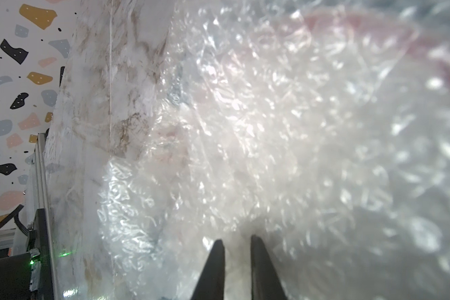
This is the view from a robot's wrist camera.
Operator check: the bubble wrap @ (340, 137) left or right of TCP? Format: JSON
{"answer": "right"}

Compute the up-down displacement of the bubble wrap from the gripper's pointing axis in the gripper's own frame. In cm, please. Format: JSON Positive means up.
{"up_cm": 4.6}

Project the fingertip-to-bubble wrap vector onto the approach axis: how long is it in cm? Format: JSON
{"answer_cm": 0.9}

